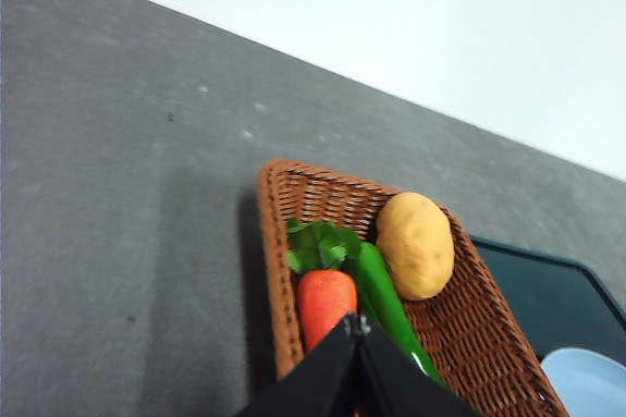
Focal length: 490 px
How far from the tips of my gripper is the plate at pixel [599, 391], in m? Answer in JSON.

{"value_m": 0.423}

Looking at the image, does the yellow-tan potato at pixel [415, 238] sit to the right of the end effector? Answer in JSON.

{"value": true}

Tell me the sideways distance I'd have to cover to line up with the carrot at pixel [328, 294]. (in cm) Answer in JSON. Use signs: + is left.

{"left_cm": 2.0}

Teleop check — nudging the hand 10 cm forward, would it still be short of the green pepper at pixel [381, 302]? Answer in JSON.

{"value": true}

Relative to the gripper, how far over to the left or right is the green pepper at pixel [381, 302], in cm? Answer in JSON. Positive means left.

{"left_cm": -1.7}

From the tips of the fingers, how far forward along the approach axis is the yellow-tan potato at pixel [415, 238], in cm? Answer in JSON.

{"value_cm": 26.0}

